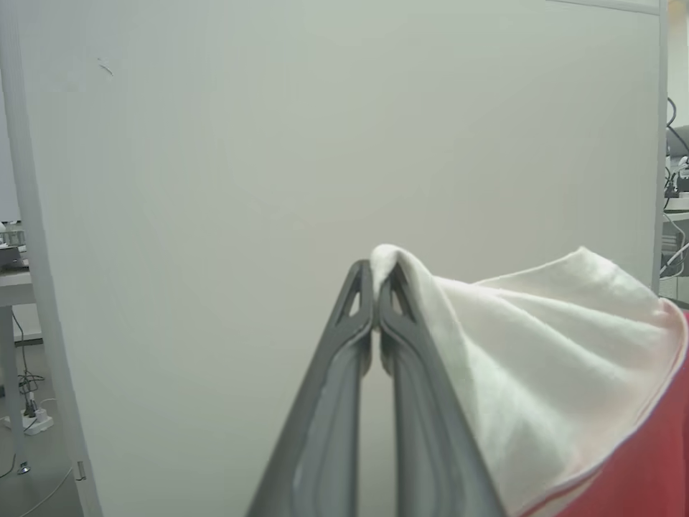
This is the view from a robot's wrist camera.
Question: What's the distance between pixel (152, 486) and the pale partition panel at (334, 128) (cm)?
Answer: 68.6 centimeters.

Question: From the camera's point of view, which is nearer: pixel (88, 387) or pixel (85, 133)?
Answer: Pixel (85, 133).

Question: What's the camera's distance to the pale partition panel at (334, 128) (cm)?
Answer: 54.5 centimeters.

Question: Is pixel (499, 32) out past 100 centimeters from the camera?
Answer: No.

